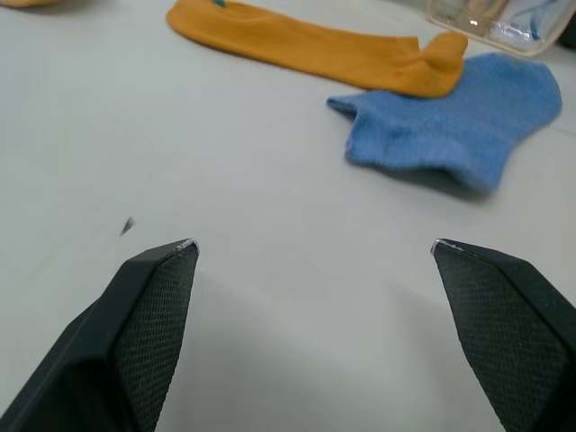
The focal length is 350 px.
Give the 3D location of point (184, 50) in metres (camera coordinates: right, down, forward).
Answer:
(-0.066, -0.107, 0.226)

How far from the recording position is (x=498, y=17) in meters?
0.320

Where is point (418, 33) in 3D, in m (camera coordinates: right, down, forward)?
(0.122, -0.167, 0.318)

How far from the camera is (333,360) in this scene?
110 mm

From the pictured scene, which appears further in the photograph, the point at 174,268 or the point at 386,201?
the point at 386,201

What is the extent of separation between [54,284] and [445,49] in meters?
0.274

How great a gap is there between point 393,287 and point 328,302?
0.025 metres

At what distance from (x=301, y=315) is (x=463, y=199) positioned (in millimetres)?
106

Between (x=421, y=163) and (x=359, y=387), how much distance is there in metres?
0.109

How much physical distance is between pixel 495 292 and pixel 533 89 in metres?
0.256

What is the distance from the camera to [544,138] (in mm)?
228

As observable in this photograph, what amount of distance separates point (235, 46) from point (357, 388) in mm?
215

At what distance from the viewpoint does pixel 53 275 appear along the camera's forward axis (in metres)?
0.114

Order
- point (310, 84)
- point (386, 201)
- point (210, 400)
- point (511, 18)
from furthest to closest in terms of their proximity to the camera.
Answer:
point (511, 18) > point (310, 84) > point (386, 201) > point (210, 400)

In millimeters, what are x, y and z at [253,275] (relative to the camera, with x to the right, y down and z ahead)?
(-12, 21, 125)

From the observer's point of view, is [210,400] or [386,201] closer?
[210,400]

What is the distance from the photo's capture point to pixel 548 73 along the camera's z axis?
10.55 inches

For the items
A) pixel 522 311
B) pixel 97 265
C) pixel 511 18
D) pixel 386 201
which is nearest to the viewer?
pixel 522 311

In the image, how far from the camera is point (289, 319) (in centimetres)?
11.6

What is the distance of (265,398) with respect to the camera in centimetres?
9.7

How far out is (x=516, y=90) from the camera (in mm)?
252

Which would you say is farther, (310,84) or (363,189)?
(310,84)

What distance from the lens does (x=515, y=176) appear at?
0.626 feet
